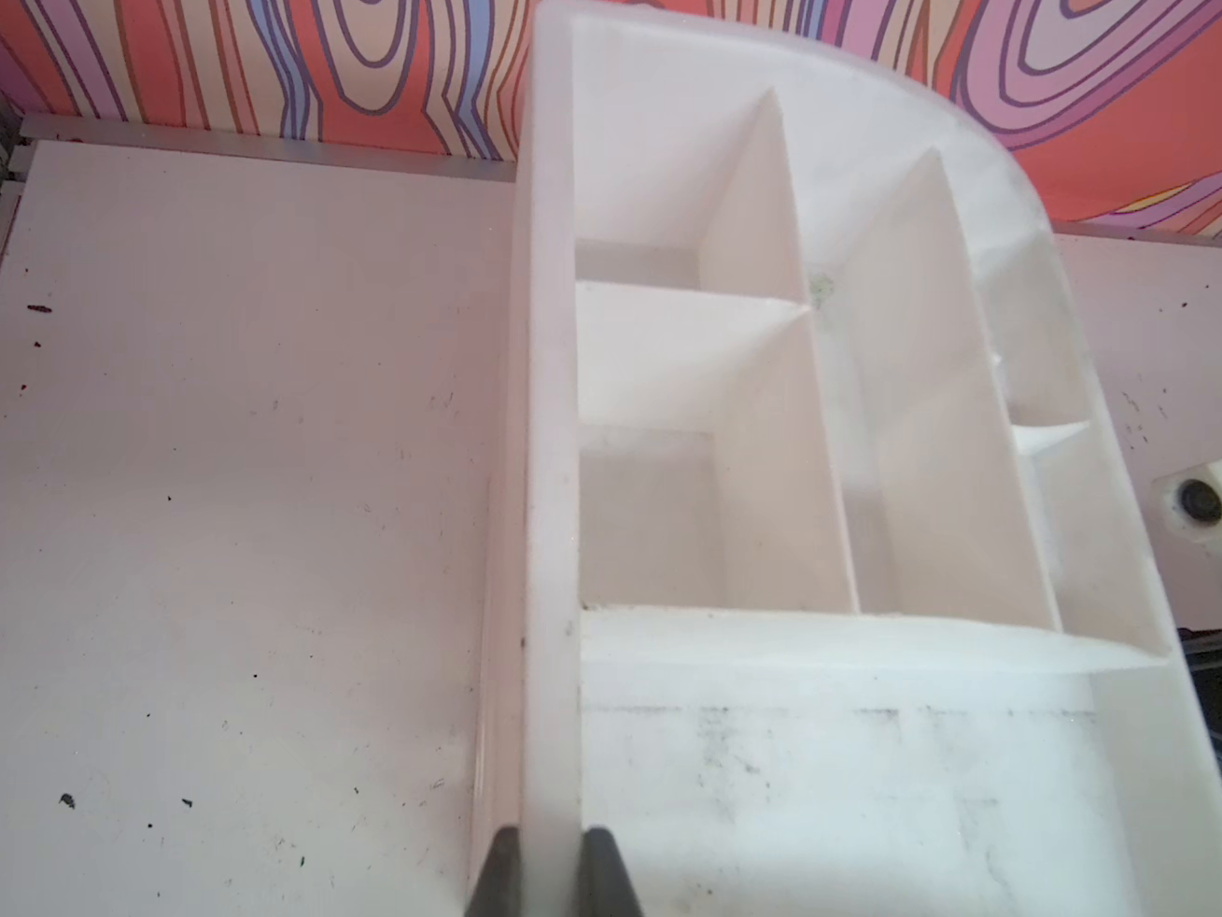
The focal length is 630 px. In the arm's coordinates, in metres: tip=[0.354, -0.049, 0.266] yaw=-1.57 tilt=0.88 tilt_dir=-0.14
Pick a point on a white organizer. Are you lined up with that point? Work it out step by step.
White organizer: pixel (544, 446)
Where the gripper would land if it went straight down: (549, 867)
Offset right in the image ~ -0.003 m
Offset up in the image ~ 0.059 m
Image right, in the arm's axes = (cos(yaw), sin(yaw)) = (cos(-1.57), sin(-1.57)) = (0.001, -1.000)
Image up, in the arm's axes = (-sin(yaw), cos(yaw)) = (1.000, 0.001)
Move = offset right * image right + offset up * image up = -0.003 * (0.001, -1.000) + 0.059 * (1.000, 0.001) = (0.059, 0.003) m
Target = tip + move = (0.354, -0.049) + (0.059, 0.003) = (0.413, -0.046) m
Length of the move = sqrt(0.059**2 + 0.003**2) = 0.059 m
Lined up (within 0.02 m)? 0.059 >= 0.02, so no
